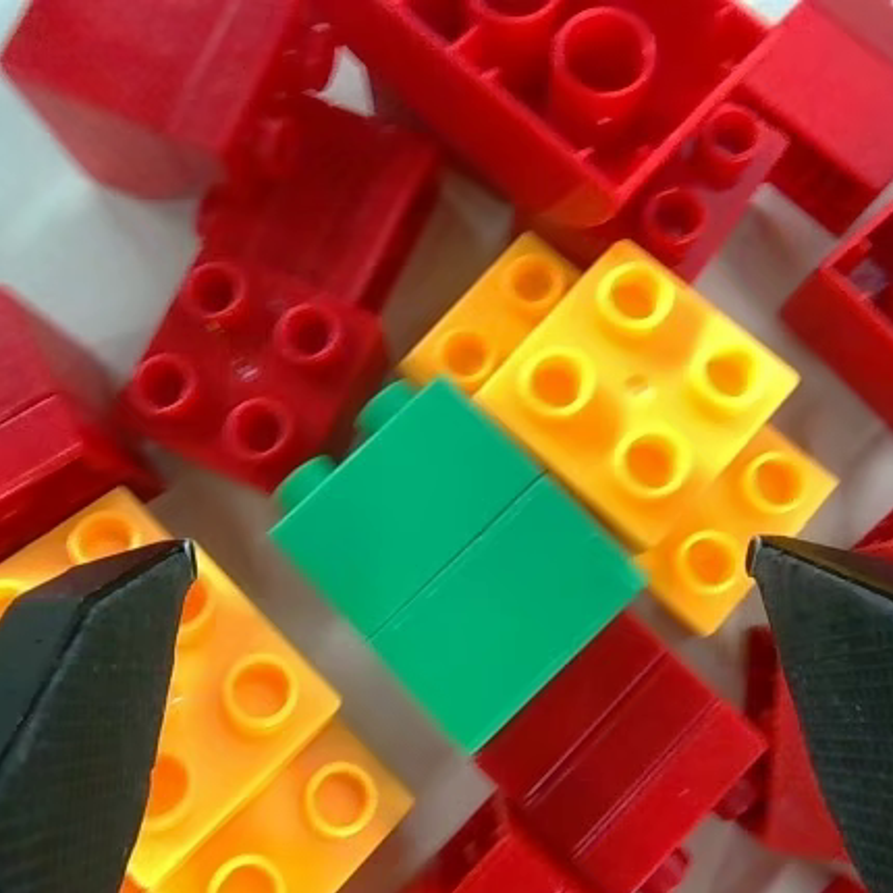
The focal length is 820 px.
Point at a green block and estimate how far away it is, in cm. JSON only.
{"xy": [534, 590], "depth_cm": 10.4}
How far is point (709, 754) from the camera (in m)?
0.11
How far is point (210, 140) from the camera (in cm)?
10.6
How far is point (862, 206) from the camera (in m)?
0.12
